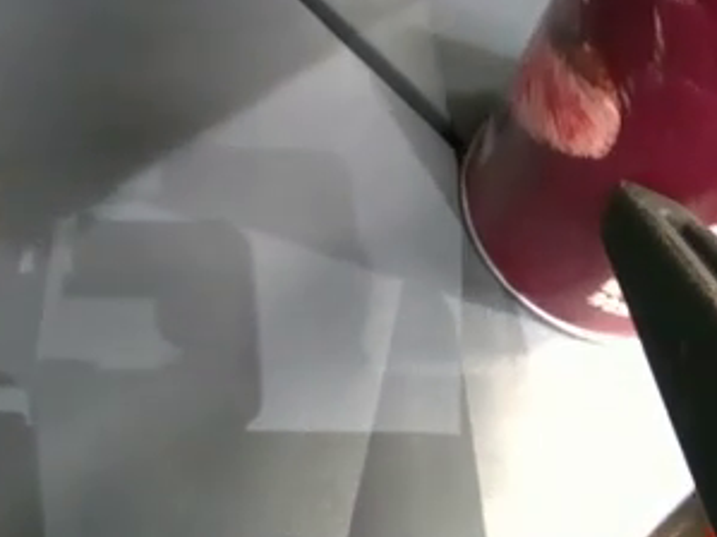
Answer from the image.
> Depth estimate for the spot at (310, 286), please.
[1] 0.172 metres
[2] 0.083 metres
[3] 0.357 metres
[1] 0.172 metres
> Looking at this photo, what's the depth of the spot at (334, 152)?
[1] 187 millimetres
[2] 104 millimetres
[1] 187 millimetres
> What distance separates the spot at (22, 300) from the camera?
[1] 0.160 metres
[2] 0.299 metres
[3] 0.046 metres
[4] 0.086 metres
[1] 0.160 metres
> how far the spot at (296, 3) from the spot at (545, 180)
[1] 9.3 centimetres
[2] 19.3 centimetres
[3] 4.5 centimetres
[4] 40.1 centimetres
[1] 9.3 centimetres
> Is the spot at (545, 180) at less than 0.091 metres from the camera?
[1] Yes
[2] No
[2] No
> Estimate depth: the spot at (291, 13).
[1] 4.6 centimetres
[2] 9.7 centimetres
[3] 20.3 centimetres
[3] 20.3 centimetres
